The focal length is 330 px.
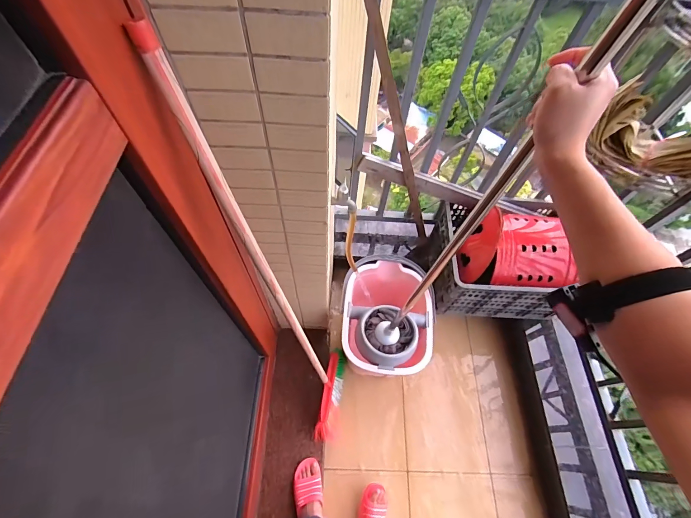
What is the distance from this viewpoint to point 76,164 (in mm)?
276

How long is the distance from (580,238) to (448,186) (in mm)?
933

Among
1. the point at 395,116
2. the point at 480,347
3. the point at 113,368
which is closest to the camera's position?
the point at 113,368

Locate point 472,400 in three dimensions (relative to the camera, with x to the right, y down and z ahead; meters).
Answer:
(0.525, 0.587, 1.375)

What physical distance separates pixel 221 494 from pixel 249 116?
2.968ft

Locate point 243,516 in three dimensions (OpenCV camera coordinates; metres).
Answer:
(-0.315, 0.793, 1.020)

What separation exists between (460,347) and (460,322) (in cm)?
11.1

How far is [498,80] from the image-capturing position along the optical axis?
0.921m

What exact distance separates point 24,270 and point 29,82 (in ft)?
0.530

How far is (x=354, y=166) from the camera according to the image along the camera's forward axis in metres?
1.128

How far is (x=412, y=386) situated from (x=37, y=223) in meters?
1.331

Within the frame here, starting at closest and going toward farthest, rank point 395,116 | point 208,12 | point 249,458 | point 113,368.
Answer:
point 208,12
point 113,368
point 395,116
point 249,458

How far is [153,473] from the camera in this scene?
1.872ft

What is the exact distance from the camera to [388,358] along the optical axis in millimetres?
1070

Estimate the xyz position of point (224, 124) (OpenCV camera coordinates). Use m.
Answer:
(-0.181, -0.202, 0.500)

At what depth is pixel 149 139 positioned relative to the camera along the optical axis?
0.384 m

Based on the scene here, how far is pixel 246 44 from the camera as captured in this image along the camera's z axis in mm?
402

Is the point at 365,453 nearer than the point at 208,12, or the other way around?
the point at 208,12

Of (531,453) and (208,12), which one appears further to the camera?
(531,453)

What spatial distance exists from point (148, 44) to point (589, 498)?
66.99 inches

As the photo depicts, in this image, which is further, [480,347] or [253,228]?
[480,347]

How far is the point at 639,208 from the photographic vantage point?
3.315ft

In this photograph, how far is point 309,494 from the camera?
1.106 metres
